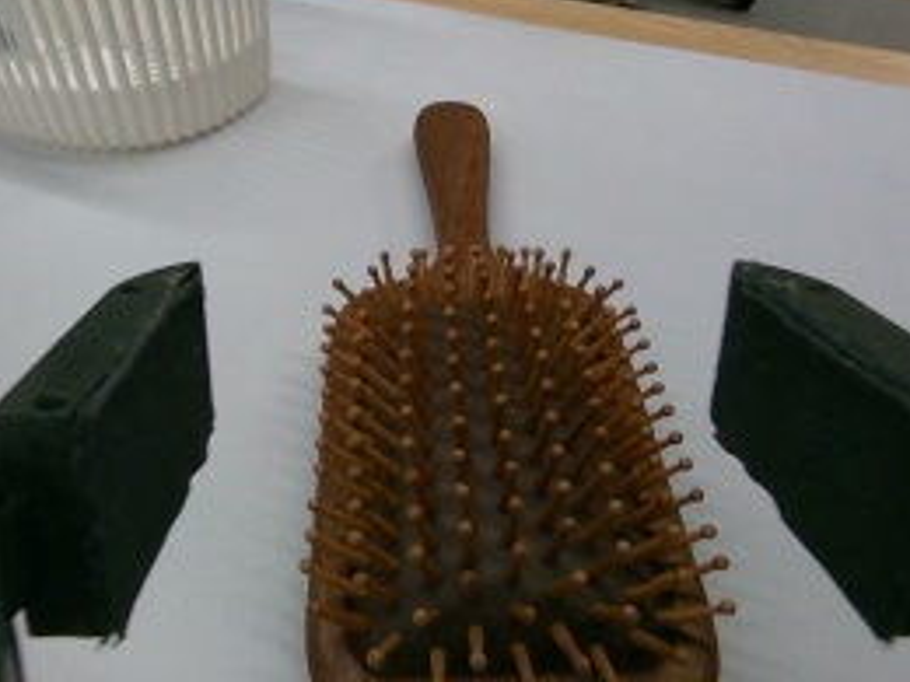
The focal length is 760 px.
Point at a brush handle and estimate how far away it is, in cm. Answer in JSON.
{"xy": [453, 134], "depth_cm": 29.5}
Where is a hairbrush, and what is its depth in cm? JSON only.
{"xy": [505, 568], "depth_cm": 11.7}
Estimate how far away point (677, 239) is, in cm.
27.0
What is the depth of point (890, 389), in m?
0.070
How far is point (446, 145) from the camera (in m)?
0.290
